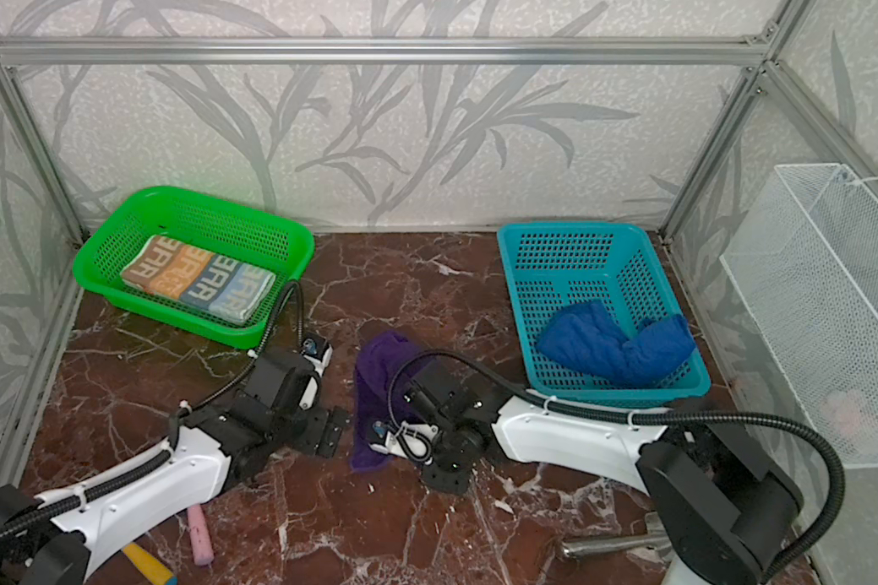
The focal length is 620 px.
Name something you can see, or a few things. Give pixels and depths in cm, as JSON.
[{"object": "purple pink toy rake", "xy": [204, 553], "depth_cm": 83.2}]
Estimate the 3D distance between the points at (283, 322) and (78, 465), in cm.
39.1
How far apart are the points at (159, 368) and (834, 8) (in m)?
1.14
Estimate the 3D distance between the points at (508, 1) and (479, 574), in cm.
82.4
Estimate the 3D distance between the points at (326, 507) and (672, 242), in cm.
89.5
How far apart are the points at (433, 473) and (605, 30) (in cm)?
72.5
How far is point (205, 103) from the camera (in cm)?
105.8
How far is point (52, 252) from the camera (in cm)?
121.0
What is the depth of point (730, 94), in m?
1.04
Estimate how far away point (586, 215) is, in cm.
127.0
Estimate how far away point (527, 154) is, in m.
1.16
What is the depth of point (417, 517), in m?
0.88
